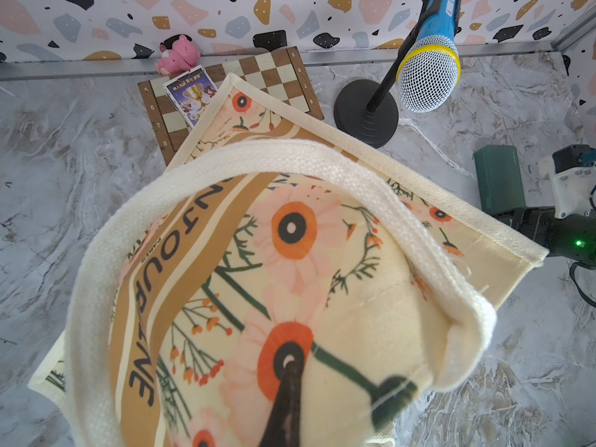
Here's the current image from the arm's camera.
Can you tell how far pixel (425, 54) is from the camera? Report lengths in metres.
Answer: about 0.208 metres
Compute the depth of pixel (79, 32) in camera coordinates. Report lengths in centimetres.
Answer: about 36.0 centimetres
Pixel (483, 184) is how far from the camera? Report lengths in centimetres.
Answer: about 43.6 centimetres
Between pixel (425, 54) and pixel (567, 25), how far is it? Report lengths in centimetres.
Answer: about 60.8 centimetres
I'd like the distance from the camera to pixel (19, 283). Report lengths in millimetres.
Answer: about 322 millimetres
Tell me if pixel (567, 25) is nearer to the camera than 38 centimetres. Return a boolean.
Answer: false
